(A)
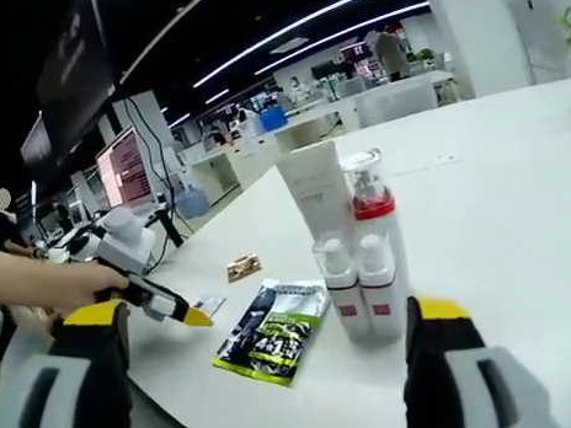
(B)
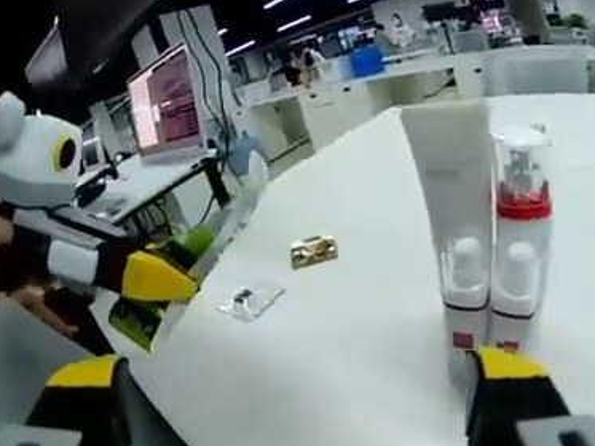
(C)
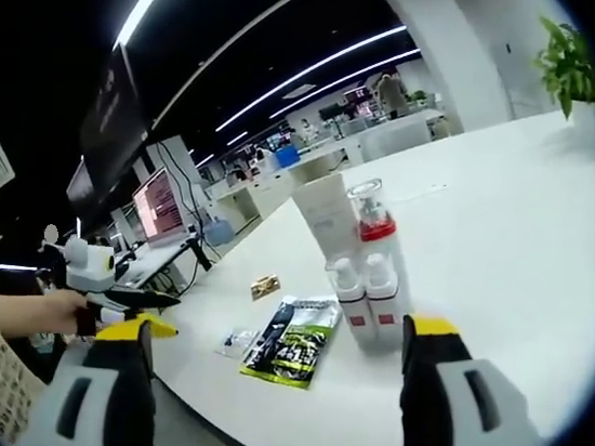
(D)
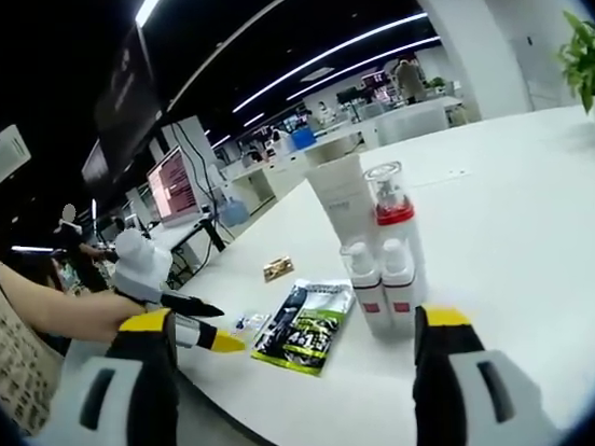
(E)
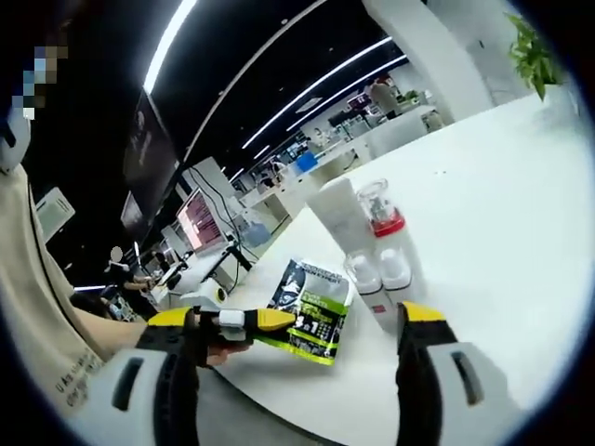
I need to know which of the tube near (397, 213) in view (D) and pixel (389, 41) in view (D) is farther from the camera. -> Pixel (389, 41) in view (D).
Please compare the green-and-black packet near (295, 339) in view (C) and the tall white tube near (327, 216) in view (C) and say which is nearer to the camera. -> The tall white tube.
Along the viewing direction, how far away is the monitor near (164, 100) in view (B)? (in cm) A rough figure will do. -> 67 centimetres.
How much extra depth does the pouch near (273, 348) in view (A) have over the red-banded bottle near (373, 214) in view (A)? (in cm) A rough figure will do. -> 6 centimetres.
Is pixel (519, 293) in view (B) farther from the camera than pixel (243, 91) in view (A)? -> No.
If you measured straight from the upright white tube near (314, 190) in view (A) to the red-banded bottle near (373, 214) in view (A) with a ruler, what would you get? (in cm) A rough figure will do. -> 6 centimetres.
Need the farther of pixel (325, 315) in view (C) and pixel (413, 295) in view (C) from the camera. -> Pixel (325, 315) in view (C).
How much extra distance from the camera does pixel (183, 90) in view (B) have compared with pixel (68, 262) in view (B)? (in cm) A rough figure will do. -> 45 centimetres.
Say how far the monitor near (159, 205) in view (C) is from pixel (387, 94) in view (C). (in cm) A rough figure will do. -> 385 centimetres.
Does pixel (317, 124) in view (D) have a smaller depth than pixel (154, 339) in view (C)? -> No.
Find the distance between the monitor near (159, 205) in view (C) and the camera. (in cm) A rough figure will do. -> 66 centimetres.
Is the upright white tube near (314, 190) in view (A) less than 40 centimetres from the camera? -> Yes.
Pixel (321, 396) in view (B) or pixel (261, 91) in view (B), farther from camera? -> Pixel (261, 91) in view (B).
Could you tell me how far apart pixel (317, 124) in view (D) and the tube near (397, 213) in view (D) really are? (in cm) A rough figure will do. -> 519 centimetres.
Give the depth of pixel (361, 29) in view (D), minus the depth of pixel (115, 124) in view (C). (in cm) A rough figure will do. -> 255 centimetres.
